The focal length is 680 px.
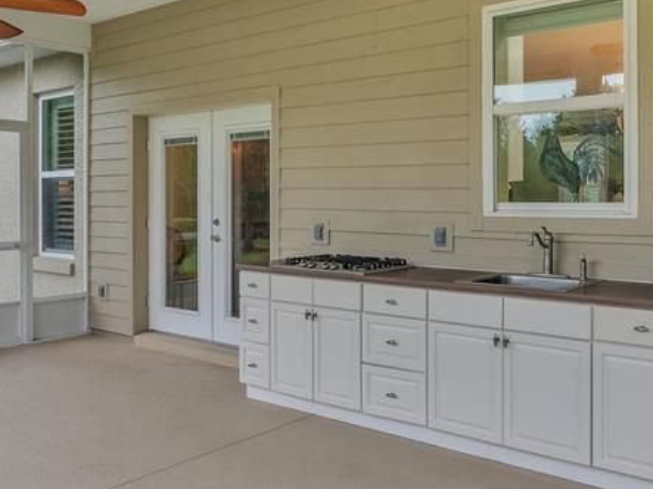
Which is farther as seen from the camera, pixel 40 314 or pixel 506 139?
pixel 40 314

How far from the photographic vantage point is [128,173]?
21.0 ft

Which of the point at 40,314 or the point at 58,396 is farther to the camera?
the point at 40,314

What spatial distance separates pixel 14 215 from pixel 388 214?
12.1ft

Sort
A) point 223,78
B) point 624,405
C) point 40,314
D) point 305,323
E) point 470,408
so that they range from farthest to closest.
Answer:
point 40,314, point 223,78, point 305,323, point 470,408, point 624,405

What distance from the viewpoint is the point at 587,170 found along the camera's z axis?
3.58 m

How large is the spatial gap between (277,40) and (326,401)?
2.67m

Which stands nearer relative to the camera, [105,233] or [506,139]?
[506,139]

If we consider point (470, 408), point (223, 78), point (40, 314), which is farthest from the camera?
point (40, 314)

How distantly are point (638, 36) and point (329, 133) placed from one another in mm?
2183

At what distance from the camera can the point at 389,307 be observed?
3.73 metres

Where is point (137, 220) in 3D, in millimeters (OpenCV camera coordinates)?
(-1672, -228, 6416)

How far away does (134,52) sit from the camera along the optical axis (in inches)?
251

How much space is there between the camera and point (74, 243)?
690 centimetres

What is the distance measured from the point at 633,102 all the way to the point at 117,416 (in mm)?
3439

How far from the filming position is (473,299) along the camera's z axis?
3.37 m

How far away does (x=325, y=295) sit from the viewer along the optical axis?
406 cm

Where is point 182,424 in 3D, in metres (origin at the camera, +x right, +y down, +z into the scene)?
(-0.81, 1.04, 4.10)

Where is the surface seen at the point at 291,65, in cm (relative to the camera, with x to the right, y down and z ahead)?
(-24, -131, 502)

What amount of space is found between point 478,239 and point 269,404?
170cm

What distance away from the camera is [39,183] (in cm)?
677

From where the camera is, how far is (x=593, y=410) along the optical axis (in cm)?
296

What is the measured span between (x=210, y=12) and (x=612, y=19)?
3375 millimetres
